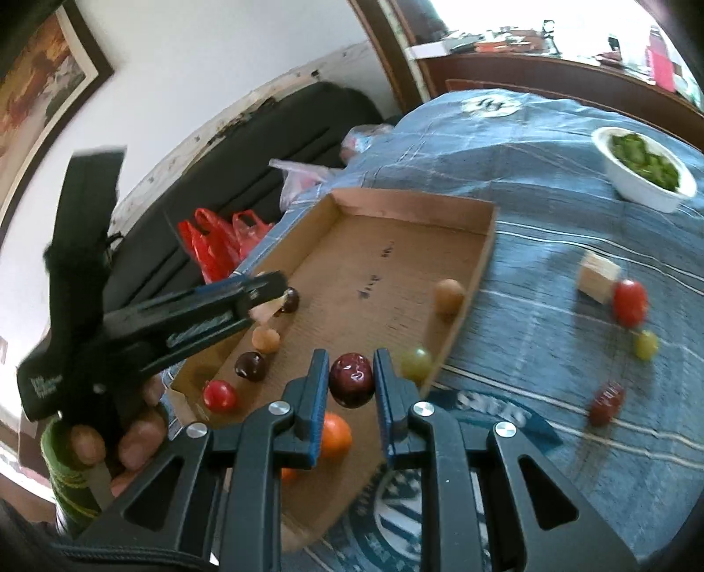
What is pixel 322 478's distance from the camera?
15.1 cm

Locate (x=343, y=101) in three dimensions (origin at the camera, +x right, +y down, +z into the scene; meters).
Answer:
(-0.020, -0.821, 0.975)

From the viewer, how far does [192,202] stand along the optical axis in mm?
912

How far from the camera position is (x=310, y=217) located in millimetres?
304

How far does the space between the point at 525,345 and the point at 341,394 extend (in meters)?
0.13

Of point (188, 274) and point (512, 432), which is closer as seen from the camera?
point (512, 432)

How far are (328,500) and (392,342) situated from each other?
0.12m

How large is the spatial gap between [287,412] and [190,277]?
110.0cm

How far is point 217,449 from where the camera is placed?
2.32 inches

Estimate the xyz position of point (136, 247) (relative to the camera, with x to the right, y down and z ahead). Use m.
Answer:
(-0.906, -0.180, 0.886)

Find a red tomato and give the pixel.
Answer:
[629, 302]

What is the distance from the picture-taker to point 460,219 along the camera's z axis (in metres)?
0.23

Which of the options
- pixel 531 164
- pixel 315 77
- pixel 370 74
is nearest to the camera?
pixel 531 164

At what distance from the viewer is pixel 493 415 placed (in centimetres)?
13.7

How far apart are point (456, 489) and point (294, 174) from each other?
921 millimetres

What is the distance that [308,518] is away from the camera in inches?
5.27

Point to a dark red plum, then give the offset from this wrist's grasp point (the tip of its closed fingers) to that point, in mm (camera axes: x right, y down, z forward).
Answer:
(351, 379), offset (0, -2, -28)

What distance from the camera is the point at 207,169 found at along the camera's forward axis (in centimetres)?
90.7

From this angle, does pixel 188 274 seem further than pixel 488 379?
Yes
